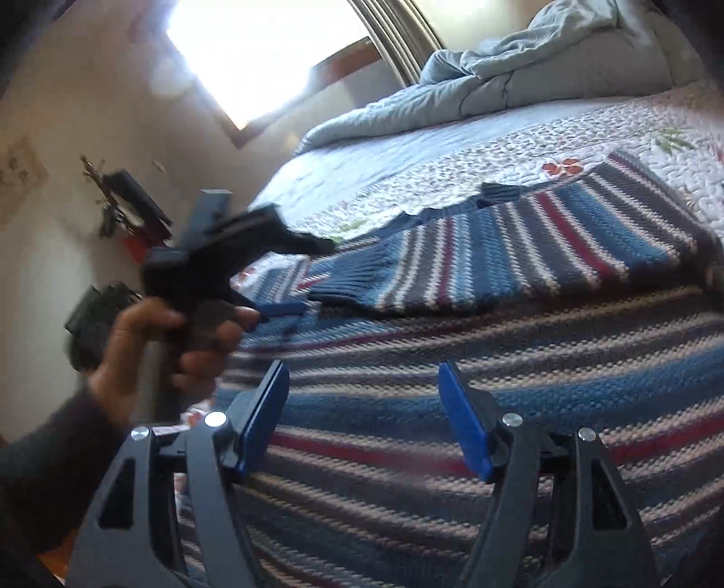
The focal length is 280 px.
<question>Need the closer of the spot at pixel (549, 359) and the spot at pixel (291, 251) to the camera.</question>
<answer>The nearer one is the spot at pixel (549, 359).</answer>
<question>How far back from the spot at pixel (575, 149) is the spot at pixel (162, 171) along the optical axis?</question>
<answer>That's about 6 feet.</answer>
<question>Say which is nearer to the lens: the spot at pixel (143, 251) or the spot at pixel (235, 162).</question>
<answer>Should be the spot at pixel (143, 251).</answer>
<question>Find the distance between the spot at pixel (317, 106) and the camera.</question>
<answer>It's about 5 feet away.</answer>
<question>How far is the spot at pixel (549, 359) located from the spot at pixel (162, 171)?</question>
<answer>About 10 feet apart.</answer>
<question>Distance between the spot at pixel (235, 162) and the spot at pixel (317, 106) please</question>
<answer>Somewhere around 3 feet.</answer>
